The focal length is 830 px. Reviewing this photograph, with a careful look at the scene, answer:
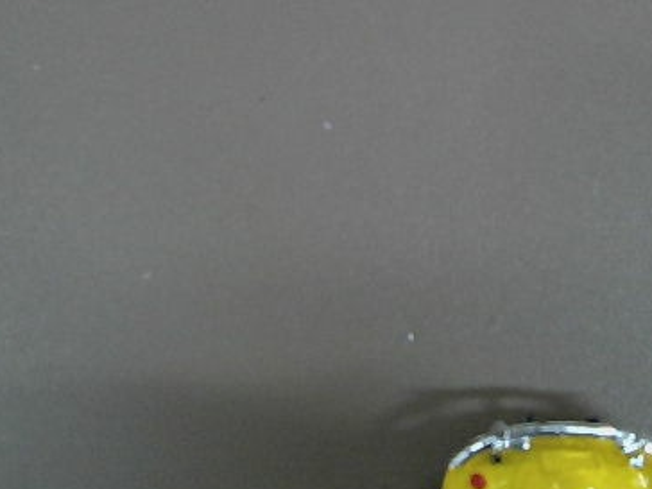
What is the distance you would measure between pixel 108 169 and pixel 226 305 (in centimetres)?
3.6

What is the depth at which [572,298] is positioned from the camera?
165 millimetres

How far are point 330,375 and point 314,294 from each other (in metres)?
0.017

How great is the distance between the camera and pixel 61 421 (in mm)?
172

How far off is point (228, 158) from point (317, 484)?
6.8cm

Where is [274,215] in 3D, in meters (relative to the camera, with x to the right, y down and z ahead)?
(-0.010, -0.006, 0.164)

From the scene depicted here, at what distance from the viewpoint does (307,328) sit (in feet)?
0.547

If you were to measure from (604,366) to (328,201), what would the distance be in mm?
65

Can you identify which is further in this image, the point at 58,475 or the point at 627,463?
the point at 58,475

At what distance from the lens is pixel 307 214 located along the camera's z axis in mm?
164

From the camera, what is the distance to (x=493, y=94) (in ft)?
0.528

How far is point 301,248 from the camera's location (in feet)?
0.540

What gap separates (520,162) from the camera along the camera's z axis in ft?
0.532

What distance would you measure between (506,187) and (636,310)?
0.037 meters

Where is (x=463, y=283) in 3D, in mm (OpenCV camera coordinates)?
(27, 8, 165)

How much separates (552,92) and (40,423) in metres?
0.122

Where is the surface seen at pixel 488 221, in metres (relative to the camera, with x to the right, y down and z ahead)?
(0.032, -0.005, 0.163)

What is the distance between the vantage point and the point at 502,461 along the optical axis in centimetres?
15.4

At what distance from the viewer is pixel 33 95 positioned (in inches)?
6.45
